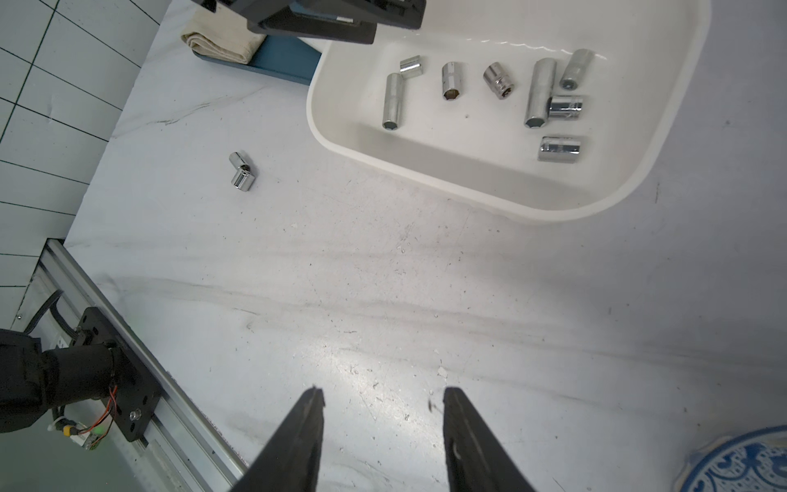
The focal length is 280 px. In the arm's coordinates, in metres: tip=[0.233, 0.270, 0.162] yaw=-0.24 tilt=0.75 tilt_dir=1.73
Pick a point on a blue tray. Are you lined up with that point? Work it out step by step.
Blue tray: pixel (285, 58)
Where the gripper would land if it went straight down: (446, 349)
Gap right in the picture ≈ -0.188 m
Gap up in the picture ≈ 0.322 m
Picture right, in the arm's axes = (cos(yaw), sin(yaw)) = (cos(-0.24), sin(-0.24)) = (0.971, -0.238)
Picture up, in the arm's axes = (-sin(yaw), cos(yaw)) = (0.238, 0.971)
Move = gap right × picture right + gap up × picture up = -0.188 × (0.971, -0.238) + 0.322 × (0.238, 0.971) = (-0.106, 0.357) m
New position = tip + move = (0.233, 0.270) + (-0.106, 0.357) = (0.127, 0.627) m
Distance to move = √((-0.106)² + 0.357²) = 0.372 m
Lined up (within 0.02 m)? 0.372 ≥ 0.02, so no
